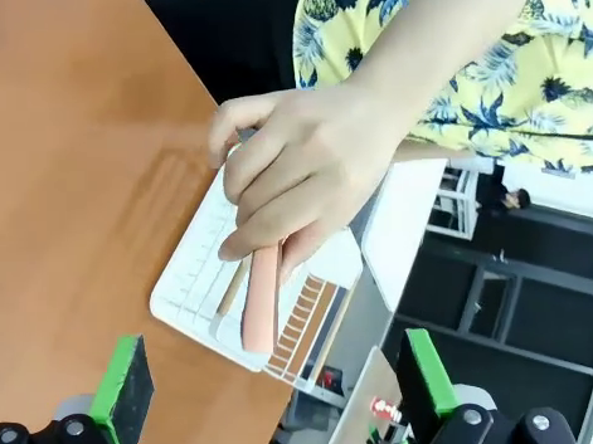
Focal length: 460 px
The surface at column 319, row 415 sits 98.0 in from the camera.
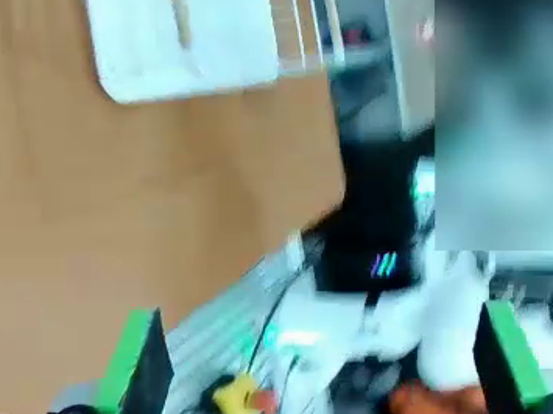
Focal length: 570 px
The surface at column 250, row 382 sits 35.5 in from the camera.
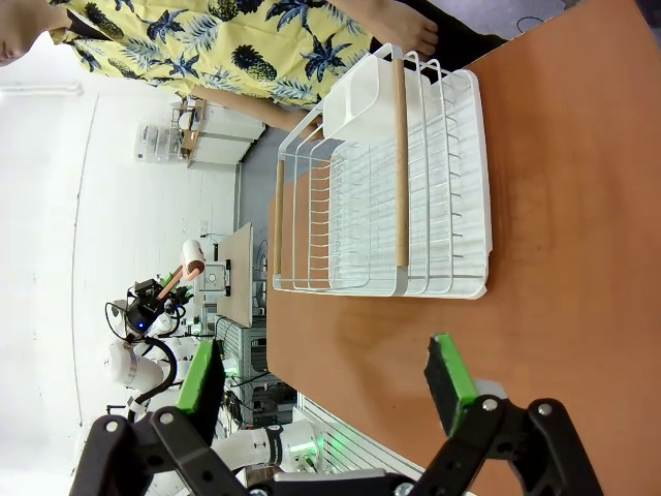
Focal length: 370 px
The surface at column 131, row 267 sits 124.2 in from the camera.
